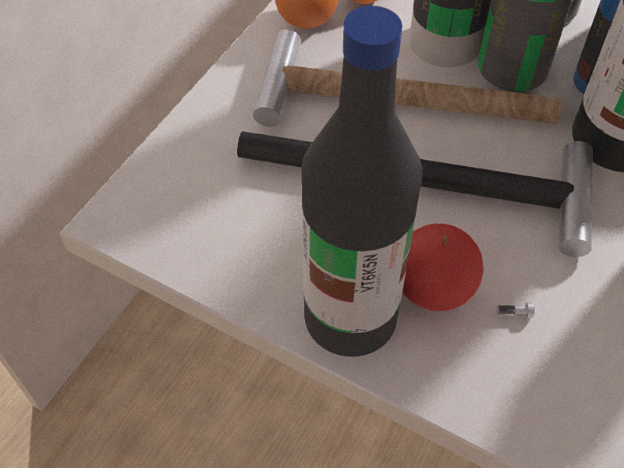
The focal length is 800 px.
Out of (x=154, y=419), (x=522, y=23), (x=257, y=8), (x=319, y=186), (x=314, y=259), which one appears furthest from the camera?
(x=257, y=8)

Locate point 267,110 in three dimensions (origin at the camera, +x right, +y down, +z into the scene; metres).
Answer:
(-0.042, -0.117, 0.755)

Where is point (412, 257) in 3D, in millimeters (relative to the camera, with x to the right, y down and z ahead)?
(77, 18, 619)

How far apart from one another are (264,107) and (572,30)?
0.35m

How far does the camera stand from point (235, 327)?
2.158 ft

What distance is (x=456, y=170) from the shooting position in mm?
710

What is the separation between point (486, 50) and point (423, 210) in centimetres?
18.5

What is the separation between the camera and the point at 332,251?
1.702 ft

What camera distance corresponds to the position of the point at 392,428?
1311mm

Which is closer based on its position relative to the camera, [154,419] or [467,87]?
[467,87]

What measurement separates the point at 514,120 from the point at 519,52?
65 millimetres

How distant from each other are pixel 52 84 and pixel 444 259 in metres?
0.62

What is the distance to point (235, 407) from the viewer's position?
1333mm

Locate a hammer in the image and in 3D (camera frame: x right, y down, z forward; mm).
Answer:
(480, 183), at (149, -44, 705)

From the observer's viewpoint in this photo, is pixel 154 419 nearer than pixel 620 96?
No

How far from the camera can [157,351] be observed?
1.39 meters

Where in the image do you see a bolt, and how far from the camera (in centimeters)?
(517,310), 64.7 centimeters

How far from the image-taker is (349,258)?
519 mm

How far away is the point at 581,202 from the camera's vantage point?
68.8 cm
